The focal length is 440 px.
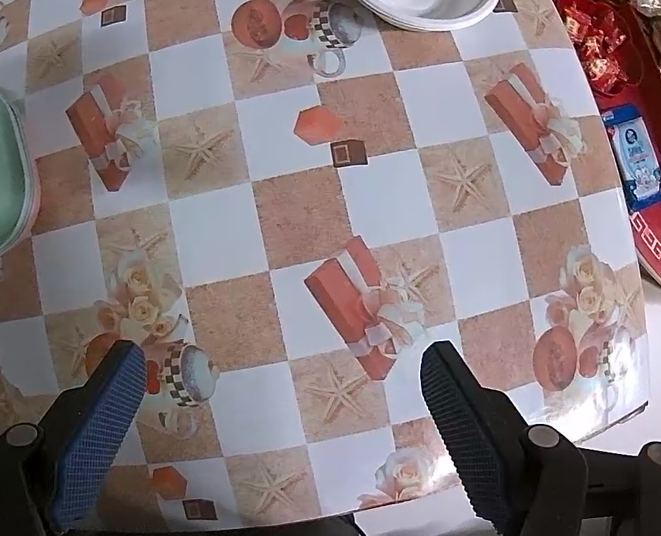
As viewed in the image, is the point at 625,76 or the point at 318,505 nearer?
the point at 318,505

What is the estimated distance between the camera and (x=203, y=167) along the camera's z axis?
304 mm

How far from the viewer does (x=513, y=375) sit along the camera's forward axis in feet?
1.02

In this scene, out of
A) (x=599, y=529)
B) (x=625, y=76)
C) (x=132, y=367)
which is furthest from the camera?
(x=599, y=529)

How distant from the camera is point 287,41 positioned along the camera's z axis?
0.31 m

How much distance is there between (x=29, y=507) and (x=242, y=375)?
9.88 inches

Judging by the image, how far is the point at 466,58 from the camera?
1.035 feet

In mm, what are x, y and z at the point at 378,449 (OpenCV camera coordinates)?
(37, 134, 305)

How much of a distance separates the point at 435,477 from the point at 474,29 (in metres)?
0.36

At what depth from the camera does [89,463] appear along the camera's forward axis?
76 millimetres

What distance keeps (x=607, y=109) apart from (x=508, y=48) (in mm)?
327

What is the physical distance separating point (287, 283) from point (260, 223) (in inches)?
1.82

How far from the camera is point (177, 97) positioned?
0.30 metres

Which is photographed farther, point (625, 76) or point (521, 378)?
point (625, 76)

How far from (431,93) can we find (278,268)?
177 mm

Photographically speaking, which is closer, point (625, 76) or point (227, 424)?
point (227, 424)

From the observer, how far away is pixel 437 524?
0.84 meters

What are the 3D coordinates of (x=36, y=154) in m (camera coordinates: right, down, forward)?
(-0.242, -0.091, 0.296)

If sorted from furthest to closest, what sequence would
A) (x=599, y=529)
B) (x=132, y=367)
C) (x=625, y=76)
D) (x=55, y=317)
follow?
(x=599, y=529) > (x=625, y=76) > (x=55, y=317) > (x=132, y=367)

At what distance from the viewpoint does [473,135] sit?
314 millimetres

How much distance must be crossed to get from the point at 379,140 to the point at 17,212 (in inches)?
11.36

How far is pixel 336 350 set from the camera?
0.31m

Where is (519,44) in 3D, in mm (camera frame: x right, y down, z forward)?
(165, -182, 312)
